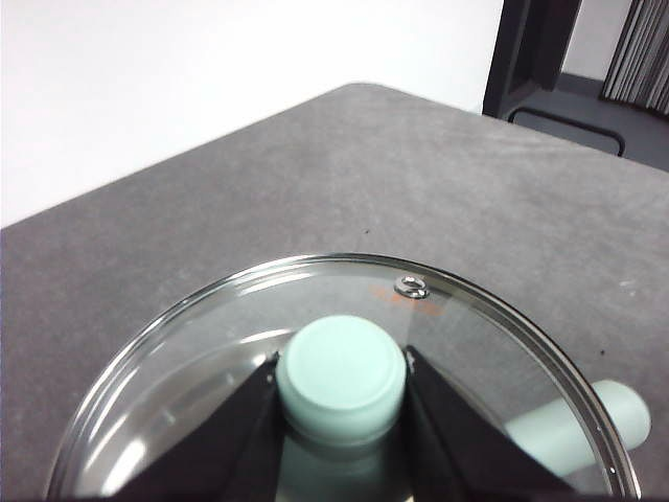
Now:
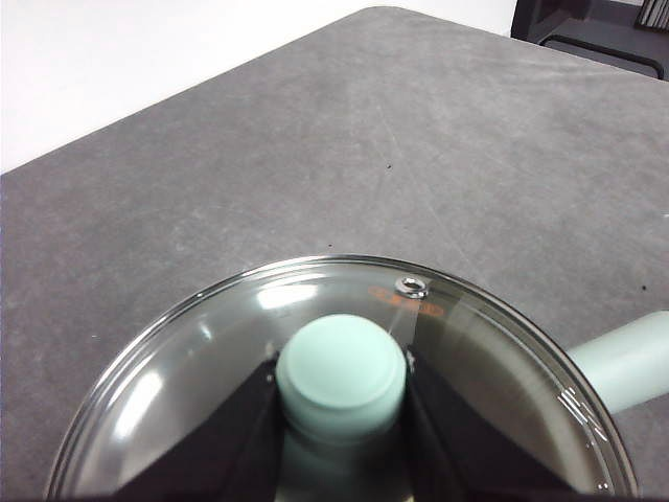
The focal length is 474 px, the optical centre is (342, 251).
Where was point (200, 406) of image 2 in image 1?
hidden
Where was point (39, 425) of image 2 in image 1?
[17, 484]
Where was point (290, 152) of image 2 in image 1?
[273, 216]
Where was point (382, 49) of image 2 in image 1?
[362, 122]
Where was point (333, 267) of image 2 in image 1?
moved
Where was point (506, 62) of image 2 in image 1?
[475, 137]
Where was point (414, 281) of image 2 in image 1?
moved
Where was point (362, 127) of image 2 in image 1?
[342, 193]
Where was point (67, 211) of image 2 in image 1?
[55, 270]
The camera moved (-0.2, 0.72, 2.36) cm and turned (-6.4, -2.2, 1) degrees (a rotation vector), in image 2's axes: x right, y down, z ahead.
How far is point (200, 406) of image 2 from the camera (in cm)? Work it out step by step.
Match in image 1: hidden, so can't triangulate
Estimated depth ≈ 16.9 cm
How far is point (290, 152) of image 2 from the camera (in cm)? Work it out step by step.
Match in image 1: (273, 216)
Lens distortion: small
With the camera's turn undone = (273, 216) rotated by (6.4, 2.2, -1) degrees = (290, 163)
Disparity in y = 163 − 152 = 11 px
Pixels from centre = 163 − 251 = -88 px
Depth = (focal length × move down − pixels from centre × move ahead) / disparity = (474 × 0.72 − (-88) × 2.36) / 11 = (341.28 − (-207.68)) / 11 = 548.96 / 11 = 49.9 cm
